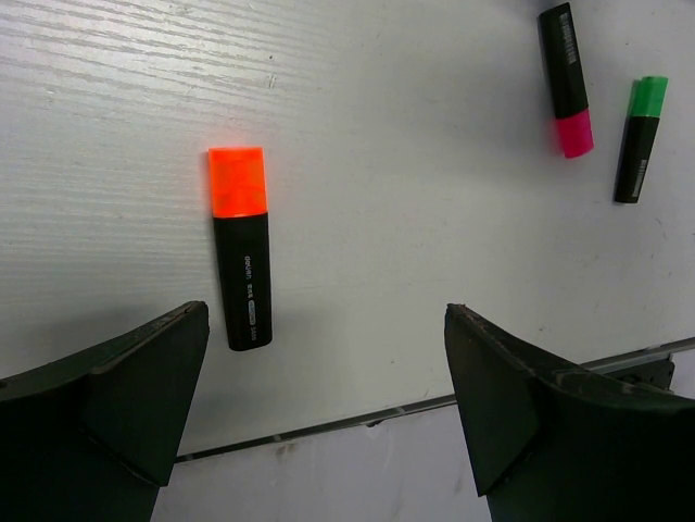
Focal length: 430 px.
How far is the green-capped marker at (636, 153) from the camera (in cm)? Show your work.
Actual span: about 10.3 cm
Endpoints: (627, 203), (652, 77)
Span in the image = sqrt((652 - 627)^2 + (203 - 77)^2) = 128 px
Distance = focal length * actual span / span in the image = 430 * 10.3 / 128 = 34.6 cm
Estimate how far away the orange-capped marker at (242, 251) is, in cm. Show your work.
Actual span: about 10.2 cm
Endpoints: (234, 150), (251, 348)
Span in the image = sqrt((251 - 234)^2 + (348 - 150)^2) = 199 px
Distance = focal length * actual span / span in the image = 430 * 10.2 / 199 = 22.0 cm
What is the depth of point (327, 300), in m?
0.257
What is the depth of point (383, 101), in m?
0.246
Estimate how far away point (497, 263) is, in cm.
32.3
